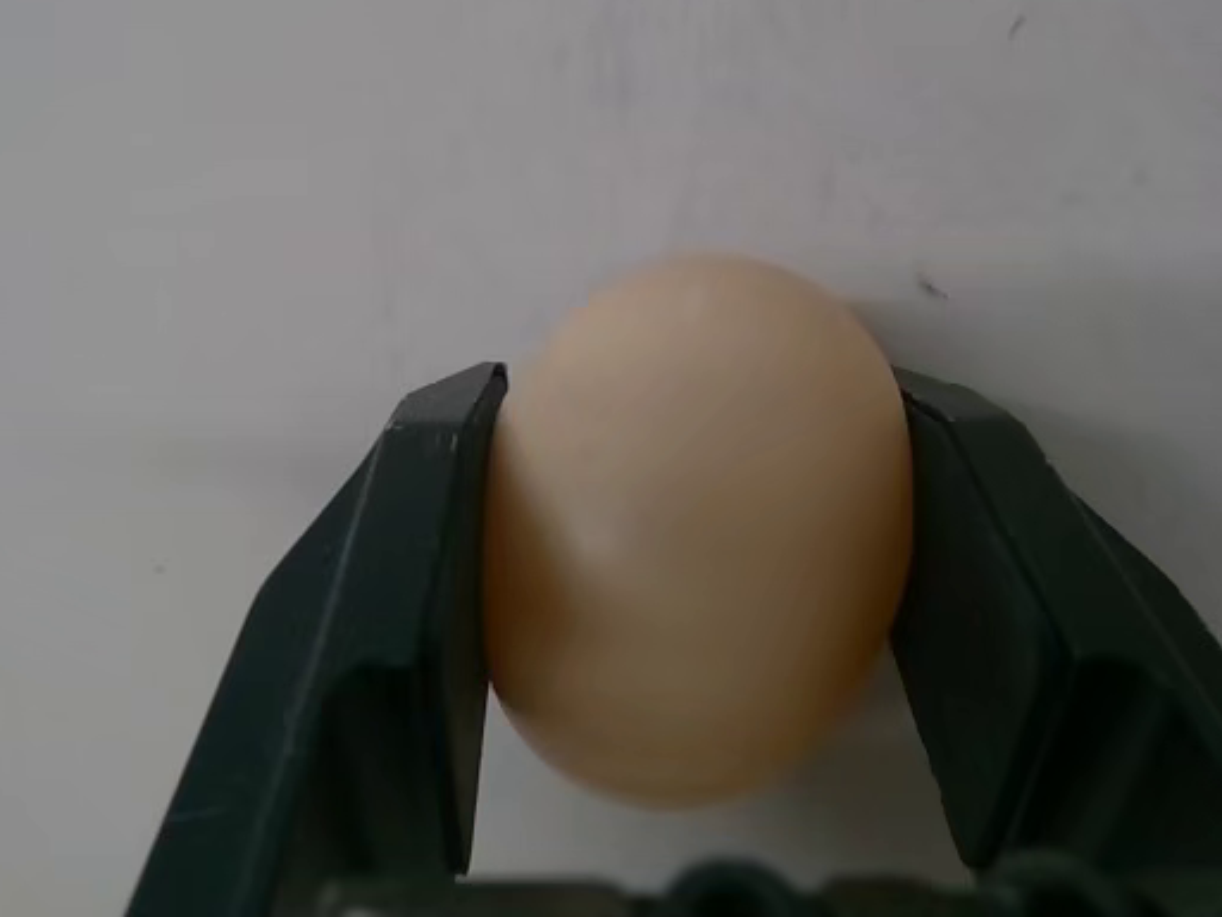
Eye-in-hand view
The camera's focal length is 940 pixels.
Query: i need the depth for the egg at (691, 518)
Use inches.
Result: It's 2.9 inches away.
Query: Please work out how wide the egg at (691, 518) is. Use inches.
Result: Around 1.4 inches, I'd say.
